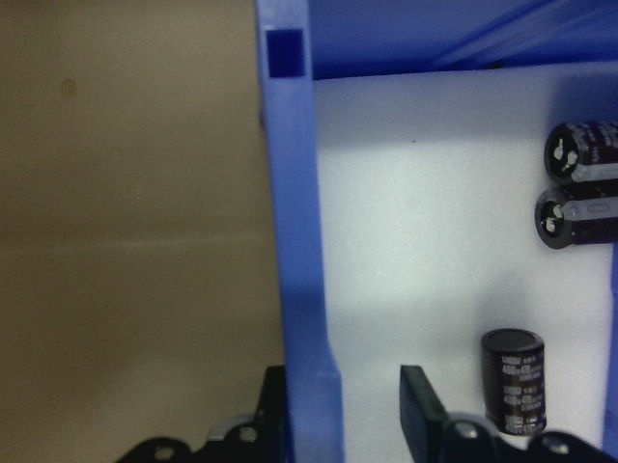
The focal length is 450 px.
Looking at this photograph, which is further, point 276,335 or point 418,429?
point 276,335

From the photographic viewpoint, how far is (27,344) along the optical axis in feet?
0.753

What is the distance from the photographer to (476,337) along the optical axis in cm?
24.7

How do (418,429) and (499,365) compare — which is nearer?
(418,429)

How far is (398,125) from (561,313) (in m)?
0.141

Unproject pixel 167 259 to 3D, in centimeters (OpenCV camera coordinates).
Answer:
(-7.4, 1.5, 22.9)

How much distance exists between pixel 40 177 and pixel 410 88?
18.8 cm

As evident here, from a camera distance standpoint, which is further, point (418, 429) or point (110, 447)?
point (110, 447)

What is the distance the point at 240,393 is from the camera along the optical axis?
24.2cm

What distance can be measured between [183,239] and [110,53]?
0.096m

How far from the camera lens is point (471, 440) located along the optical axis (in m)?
0.108

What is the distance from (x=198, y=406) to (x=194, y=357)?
0.028m

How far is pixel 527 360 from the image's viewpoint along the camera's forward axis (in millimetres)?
219

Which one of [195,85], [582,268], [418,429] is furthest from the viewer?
[582,268]

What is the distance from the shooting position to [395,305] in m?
0.241

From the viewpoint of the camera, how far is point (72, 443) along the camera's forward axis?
0.783 ft

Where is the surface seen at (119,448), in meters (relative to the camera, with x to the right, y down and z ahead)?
(-0.105, 0.118, 0.241)

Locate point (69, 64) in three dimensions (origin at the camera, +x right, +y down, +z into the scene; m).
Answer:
(-0.116, -0.079, 0.212)

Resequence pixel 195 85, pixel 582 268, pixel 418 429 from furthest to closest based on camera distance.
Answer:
pixel 582 268, pixel 195 85, pixel 418 429

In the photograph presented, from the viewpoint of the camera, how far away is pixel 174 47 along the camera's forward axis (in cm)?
21.5

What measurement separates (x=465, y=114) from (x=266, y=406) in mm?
175

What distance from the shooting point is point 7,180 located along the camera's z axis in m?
0.217

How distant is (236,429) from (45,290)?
161 mm
